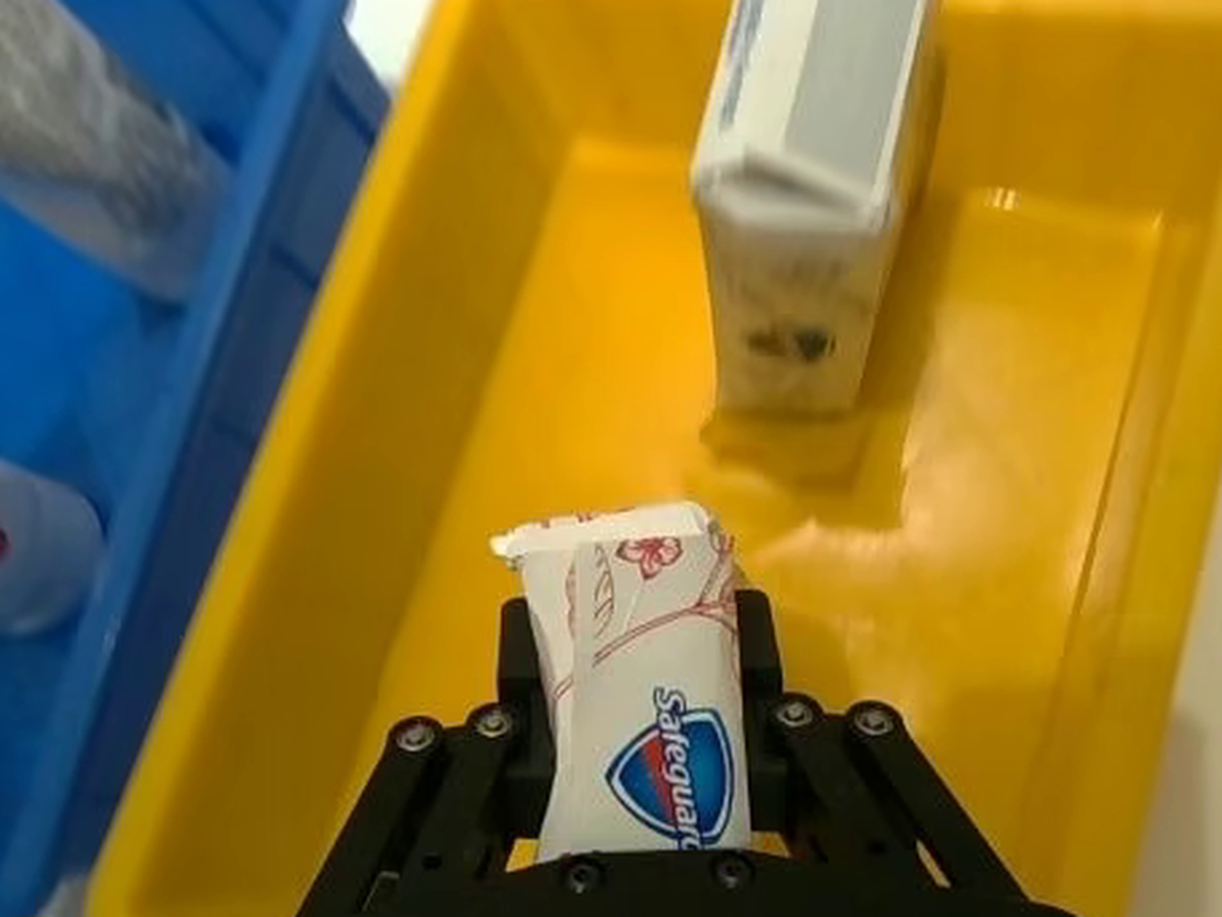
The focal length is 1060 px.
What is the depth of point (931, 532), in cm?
25.2
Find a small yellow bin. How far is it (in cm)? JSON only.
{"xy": [285, 660], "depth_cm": 23.6}
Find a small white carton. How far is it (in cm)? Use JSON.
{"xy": [786, 221], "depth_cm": 16.6}
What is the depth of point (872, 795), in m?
0.149
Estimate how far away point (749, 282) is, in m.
0.190
